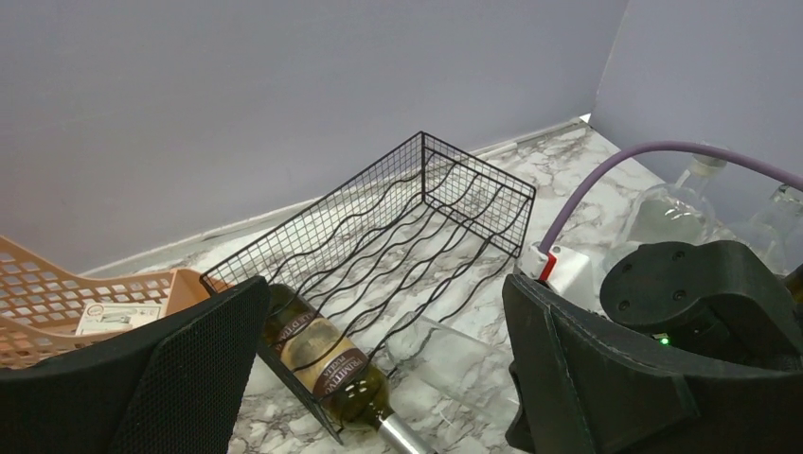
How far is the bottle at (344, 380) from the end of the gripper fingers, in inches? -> 12.2
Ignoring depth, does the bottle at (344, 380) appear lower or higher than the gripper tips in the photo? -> lower
